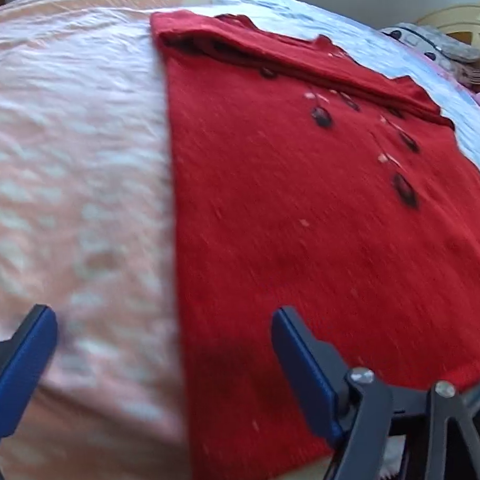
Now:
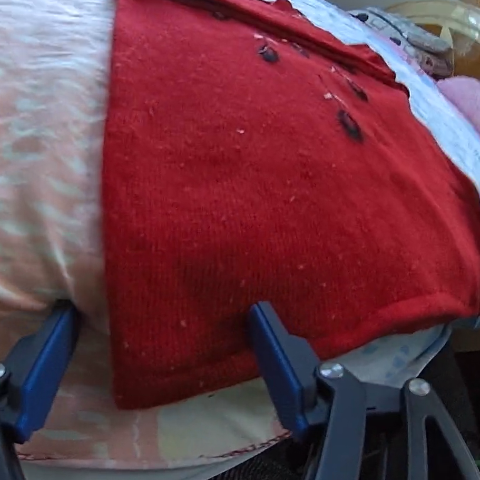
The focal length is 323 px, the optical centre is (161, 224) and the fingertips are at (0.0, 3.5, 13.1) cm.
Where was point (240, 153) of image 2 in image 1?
[305, 249]
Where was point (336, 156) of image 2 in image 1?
[394, 233]
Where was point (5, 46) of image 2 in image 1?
[60, 137]
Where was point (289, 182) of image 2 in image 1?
[351, 274]
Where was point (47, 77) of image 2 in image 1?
[110, 178]
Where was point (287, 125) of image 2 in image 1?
[347, 206]
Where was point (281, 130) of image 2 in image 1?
[342, 214]
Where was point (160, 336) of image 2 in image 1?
[236, 440]
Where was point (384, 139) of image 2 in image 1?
[437, 196]
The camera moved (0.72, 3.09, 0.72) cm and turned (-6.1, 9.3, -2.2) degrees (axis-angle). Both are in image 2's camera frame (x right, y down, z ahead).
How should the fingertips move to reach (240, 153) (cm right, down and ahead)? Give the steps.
Match in image 1: (305, 249)
Lens distortion: too large to triangulate
Depth by eye: about 14.2 cm
Right of the camera = (x - centre x) * depth / focal length = (240 - 161) * 14.2 / 323 = 3.5 cm
Down from the camera = (y - centre y) * depth / focal length = (153 - 224) * 14.2 / 323 = -3.1 cm
Offset = (right, down, depth) - fingertips = (3.5, -3.1, 14.2) - (0.0, 3.5, 13.1) = (3.5, -6.6, 1.1) cm
Would closing now pinch that exact spot? no
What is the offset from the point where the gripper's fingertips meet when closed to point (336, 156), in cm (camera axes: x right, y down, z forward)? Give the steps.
Match in image 1: (394, 233)
Lens distortion: too large to triangulate
Depth by eye: about 16.3 cm
Right of the camera: about 10.1 cm
Down from the camera: about -3.9 cm
Offset = (right, down, depth) - fingertips = (10.1, -3.9, 16.3) - (0.0, 3.5, 13.1) = (10.1, -7.4, 3.2) cm
Would closing now pinch that exact spot? no
